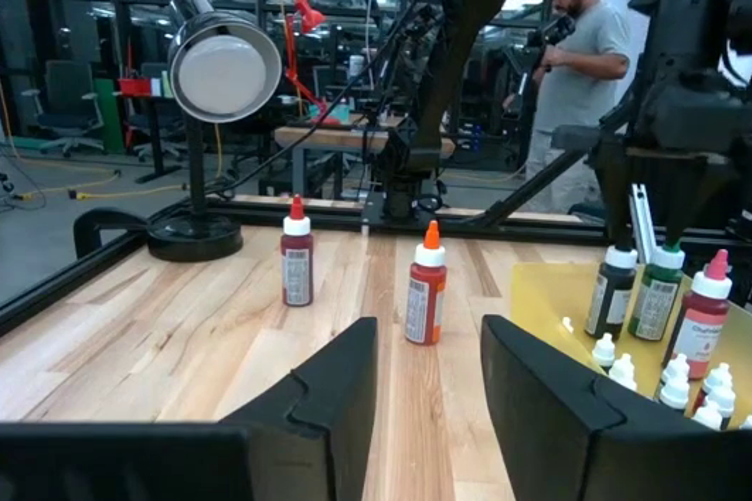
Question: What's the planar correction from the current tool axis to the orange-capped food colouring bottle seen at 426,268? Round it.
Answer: Right: 0.02 meters and down: 0.10 meters.

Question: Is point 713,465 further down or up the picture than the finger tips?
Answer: Down.

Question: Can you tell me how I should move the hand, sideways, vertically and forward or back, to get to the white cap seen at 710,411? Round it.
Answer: Right: 0.21 meters, down: 0.16 meters and forward: 0.17 meters.

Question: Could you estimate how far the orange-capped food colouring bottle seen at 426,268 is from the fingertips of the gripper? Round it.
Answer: About 0.31 meters.

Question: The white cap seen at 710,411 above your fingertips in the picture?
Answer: No.

